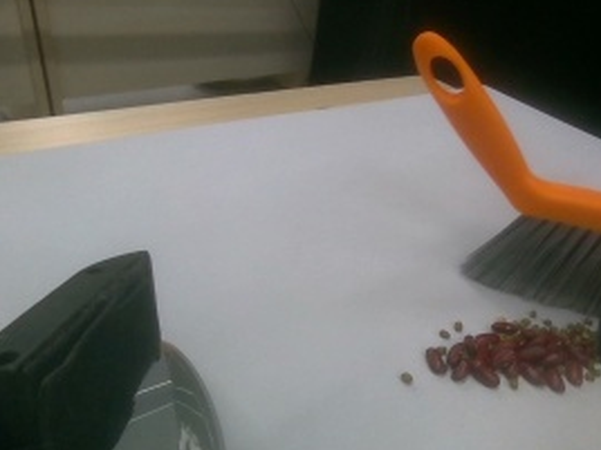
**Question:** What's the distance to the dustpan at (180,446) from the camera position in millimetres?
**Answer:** 182 mm

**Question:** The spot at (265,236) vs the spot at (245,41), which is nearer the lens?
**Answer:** the spot at (265,236)

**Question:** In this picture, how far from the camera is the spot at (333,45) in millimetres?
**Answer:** 1581 mm

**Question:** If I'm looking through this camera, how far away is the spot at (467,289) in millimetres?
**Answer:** 300 mm

